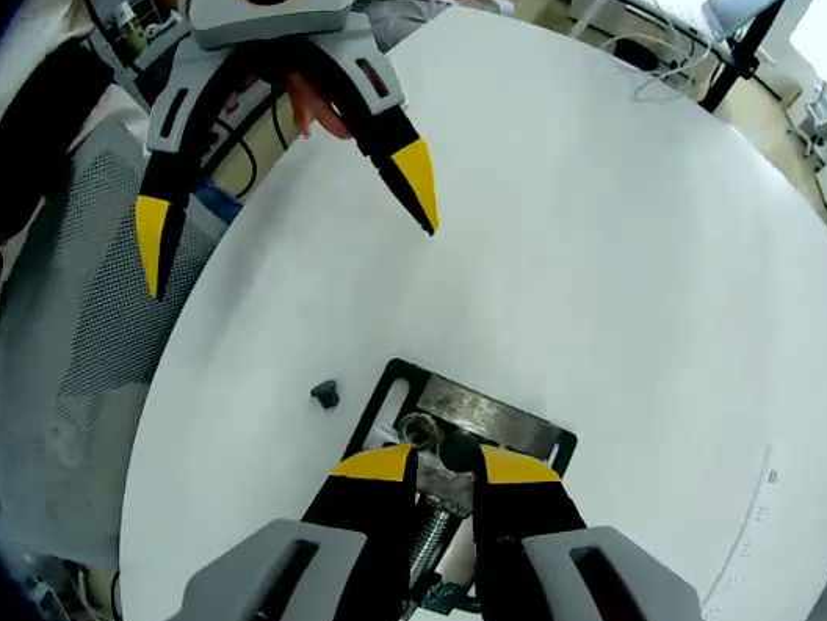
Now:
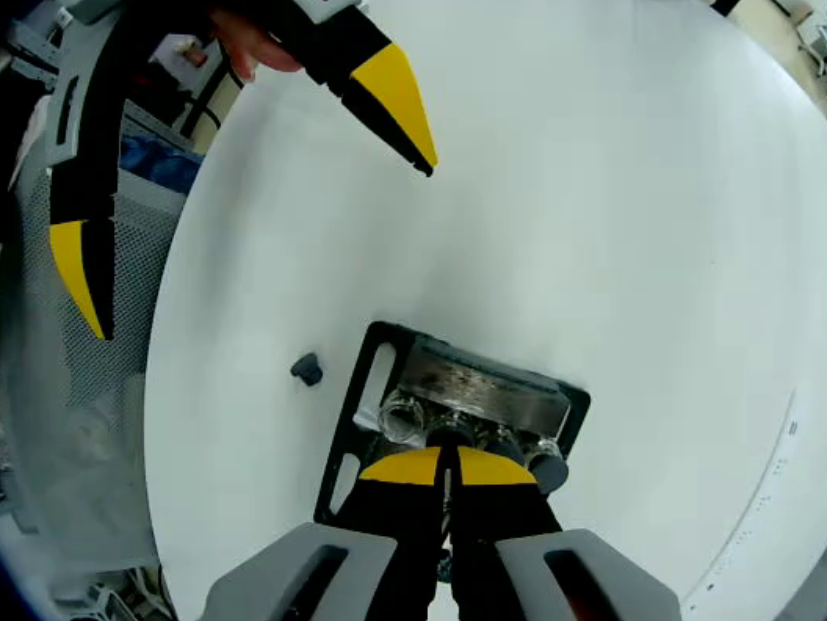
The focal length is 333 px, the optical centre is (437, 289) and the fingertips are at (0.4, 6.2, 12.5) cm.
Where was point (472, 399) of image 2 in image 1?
[479, 420]
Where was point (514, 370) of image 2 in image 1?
[511, 405]
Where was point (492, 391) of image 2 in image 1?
[496, 415]
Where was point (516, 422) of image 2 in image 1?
[515, 444]
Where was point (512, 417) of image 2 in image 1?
[513, 440]
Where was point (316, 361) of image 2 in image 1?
[335, 387]
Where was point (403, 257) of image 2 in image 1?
[420, 306]
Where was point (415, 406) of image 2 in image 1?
[431, 422]
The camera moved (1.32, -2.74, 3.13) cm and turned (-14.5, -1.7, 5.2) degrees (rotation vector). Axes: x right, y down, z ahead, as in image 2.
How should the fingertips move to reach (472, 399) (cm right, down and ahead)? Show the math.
Match in image 1: (479, 420)
Lens distortion: small
With the camera's turn undone = (479, 420) rotated by (14.5, 1.7, -5.2) degrees = (494, 326)
Shift in y = 326 - 399 = -73 px
Pixels from centre = 326 - 289 = 37 px
Depth = (focal length * move down - pixels from centre * move ahead) / shift = (333 * (-2.74) - 37 * 3.13) / (-73) = (-912.42 - 115.81) / (-73) = -1028.23 / (-73) = 14.1 cm
Right of the camera = (x - centre x) * depth / focal length = (472 - 437) * 14.1 / 333 = 1.5 cm
Down from the camera = (y - centre y) * depth / focal length = (399 - 289) * 14.1 / 333 = 4.7 cm
From the fingertips = (right, down, depth) - fingertips = (1.5, 4.7, 14.1) - (0.4, 6.2, 12.5) = (1.1, -1.5, 1.6) cm
Between the fingers? no
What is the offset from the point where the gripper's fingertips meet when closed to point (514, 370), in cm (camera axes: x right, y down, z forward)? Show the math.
Match in image 1: (511, 405)
Lens distortion: small
With the camera's turn undone = (511, 405) rotated by (14.5, 1.7, -5.2) degrees = (524, 310)
Shift in y = 310 - 370 = -60 px
Pixels from centre = 310 - 289 = 21 px
Depth = (focal length * move down - pixels from centre * move ahead) / shift = (333 * (-2.74) - 21 * 3.13) / (-60) = (-912.42 - 65.73) / (-60) = -978.15 / (-60) = 16.3 cm
Right of the camera ~ 3.9 cm
Down from the camera ~ 4.1 cm
From the fingertips = (right, down, depth) - fingertips = (3.9, 4.1, 16.3) - (0.4, 6.2, 12.5) = (3.5, -2.1, 3.8) cm
Between the fingers? no
